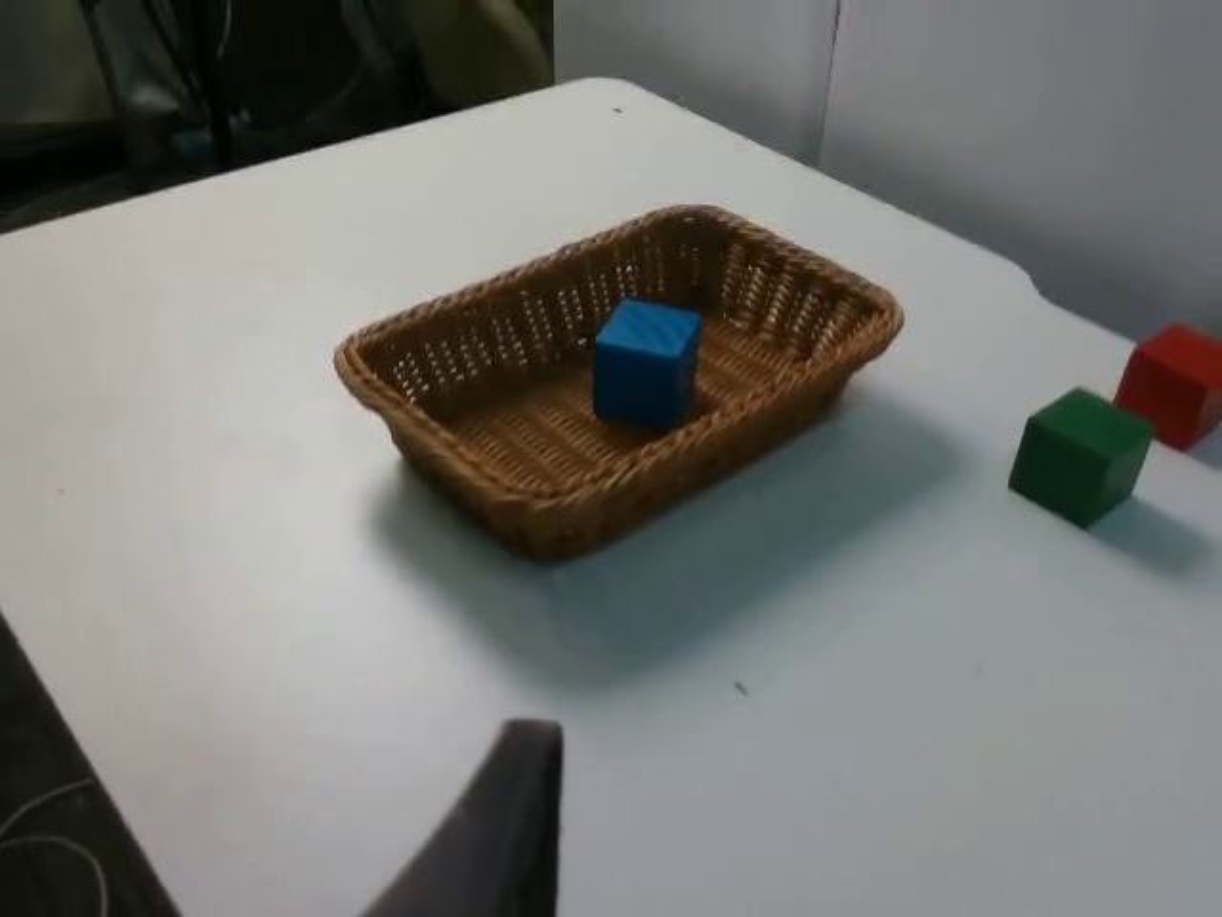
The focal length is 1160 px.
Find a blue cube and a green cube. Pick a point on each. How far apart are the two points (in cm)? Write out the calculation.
Blue cube: at (646, 344), depth ≈ 64.5 cm
Green cube: at (1079, 459), depth ≈ 61.2 cm
Offset in the image plane ≈ 23.4 cm
Depth offset = 64.5 - 61.2 = 3.3 cm
Distance = sqrt(offset in the image plane^2 + depth offset^2) = sqrt(23.4^2 + 3.3^2) = 23.6 cm
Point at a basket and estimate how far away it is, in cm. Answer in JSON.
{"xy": [478, 377], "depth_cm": 69.8}
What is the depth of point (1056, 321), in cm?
80.2
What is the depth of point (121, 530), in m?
0.611
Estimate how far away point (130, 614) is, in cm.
56.4
